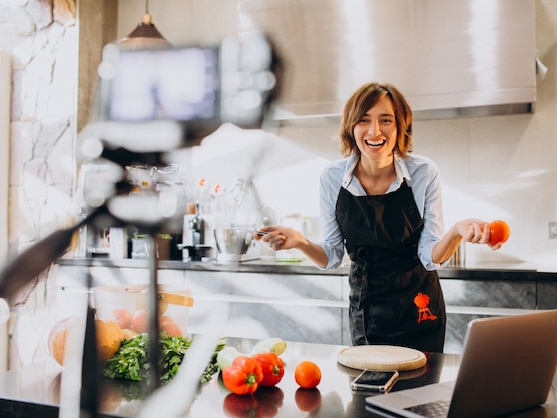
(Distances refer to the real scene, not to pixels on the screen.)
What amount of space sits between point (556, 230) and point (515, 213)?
8.6 inches

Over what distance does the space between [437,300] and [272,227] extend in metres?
0.75

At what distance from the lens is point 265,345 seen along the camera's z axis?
123cm

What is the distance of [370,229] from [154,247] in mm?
1603

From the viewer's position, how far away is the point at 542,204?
113 inches

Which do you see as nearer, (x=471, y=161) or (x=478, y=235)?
(x=478, y=235)

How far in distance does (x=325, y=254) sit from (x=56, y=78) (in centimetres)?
243

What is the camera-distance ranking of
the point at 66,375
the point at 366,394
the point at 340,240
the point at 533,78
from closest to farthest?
1. the point at 66,375
2. the point at 366,394
3. the point at 340,240
4. the point at 533,78

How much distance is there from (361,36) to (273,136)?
8.77ft

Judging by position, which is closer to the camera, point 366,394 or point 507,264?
point 366,394

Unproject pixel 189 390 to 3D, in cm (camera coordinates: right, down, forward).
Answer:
(-5, 9, 28)

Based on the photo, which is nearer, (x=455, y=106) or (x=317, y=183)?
(x=455, y=106)

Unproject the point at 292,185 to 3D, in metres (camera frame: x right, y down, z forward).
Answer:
(0.08, -0.14, 3.33)

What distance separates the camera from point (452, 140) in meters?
3.03

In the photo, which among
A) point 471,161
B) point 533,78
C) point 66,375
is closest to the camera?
point 66,375

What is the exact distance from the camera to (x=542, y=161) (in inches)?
113

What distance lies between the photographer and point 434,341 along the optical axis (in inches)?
68.4

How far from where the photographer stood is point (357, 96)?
5.66ft

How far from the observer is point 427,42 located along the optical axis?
106 inches

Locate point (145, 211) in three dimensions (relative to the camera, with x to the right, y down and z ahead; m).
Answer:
(-0.06, 0.00, 0.27)

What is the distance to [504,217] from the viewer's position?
293 centimetres

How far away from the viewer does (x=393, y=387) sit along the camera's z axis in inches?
42.4

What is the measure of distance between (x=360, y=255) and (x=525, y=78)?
1.37m
